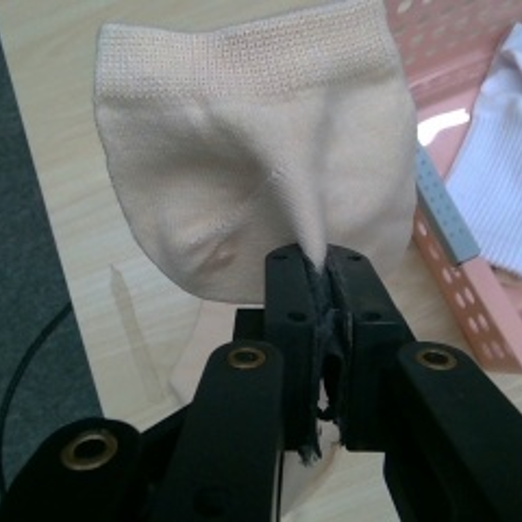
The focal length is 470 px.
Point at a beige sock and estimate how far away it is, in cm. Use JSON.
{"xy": [246, 164], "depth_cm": 11.4}
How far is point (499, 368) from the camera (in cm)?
24.7
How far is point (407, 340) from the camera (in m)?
0.081
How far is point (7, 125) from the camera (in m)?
1.049
